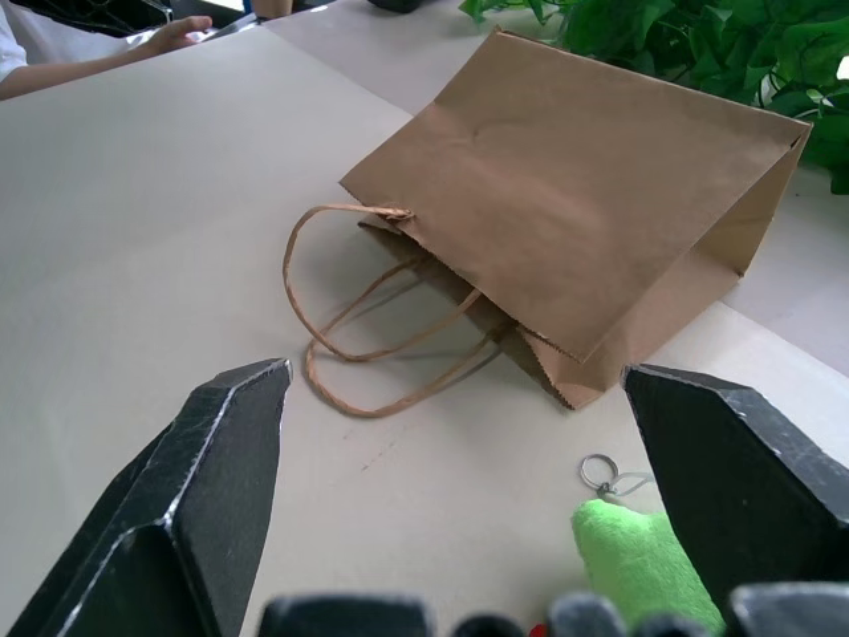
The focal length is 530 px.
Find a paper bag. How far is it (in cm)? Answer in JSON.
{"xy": [597, 195], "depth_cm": 24.9}
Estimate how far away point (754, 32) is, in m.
0.360
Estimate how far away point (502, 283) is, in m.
0.247
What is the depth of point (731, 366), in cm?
25.3
